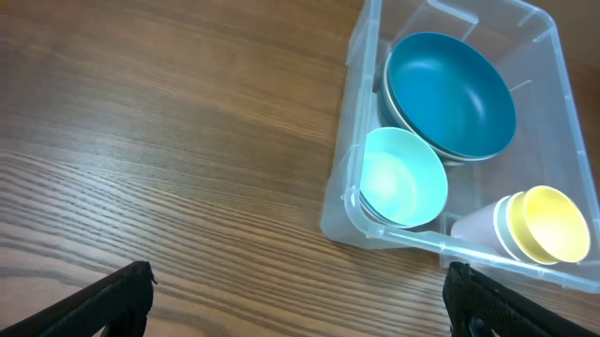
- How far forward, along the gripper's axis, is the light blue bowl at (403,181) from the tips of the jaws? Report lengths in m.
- 0.277 metres
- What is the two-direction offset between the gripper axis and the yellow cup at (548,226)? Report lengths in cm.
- 24.5 centimetres right, 10.9 centimetres down
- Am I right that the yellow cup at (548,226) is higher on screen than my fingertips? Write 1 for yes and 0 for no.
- 1
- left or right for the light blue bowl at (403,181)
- Right
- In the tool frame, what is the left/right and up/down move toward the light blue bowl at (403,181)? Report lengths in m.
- 0.132 metres right, 0.115 metres down
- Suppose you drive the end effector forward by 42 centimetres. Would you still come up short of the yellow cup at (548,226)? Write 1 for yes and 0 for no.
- 0
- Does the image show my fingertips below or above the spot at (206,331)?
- Above
